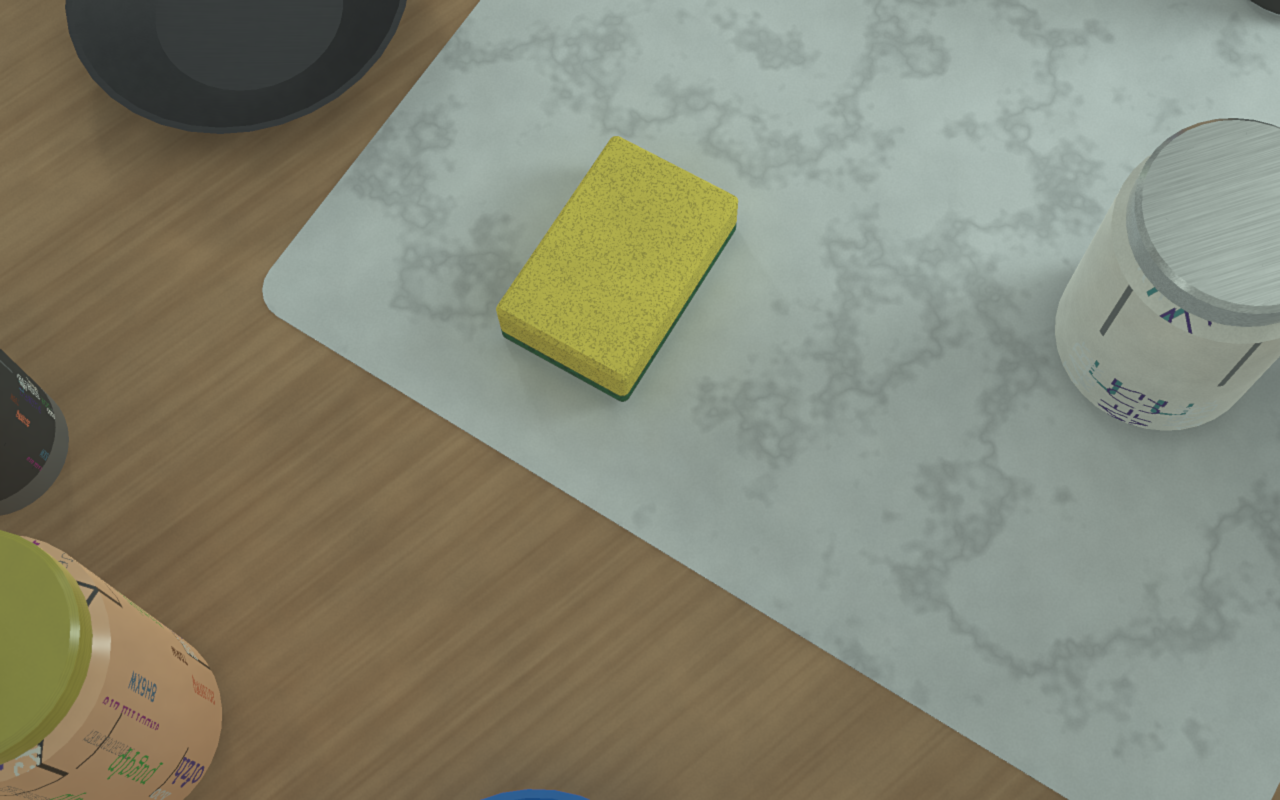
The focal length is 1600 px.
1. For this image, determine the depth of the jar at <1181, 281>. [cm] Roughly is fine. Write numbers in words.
fifty-three centimetres
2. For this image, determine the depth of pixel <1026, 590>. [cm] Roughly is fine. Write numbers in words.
sixty-one centimetres
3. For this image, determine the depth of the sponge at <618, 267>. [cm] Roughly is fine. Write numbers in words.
sixty-three centimetres
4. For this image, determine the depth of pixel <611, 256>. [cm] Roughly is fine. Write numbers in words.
sixty-four centimetres
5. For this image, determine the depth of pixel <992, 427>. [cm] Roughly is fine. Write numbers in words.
sixty-four centimetres
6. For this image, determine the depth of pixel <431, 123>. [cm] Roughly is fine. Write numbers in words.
sixty-nine centimetres
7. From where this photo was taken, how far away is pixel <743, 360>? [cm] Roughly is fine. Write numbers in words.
sixty-five centimetres
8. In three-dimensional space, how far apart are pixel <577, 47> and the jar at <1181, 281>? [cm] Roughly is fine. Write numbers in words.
twenty-nine centimetres
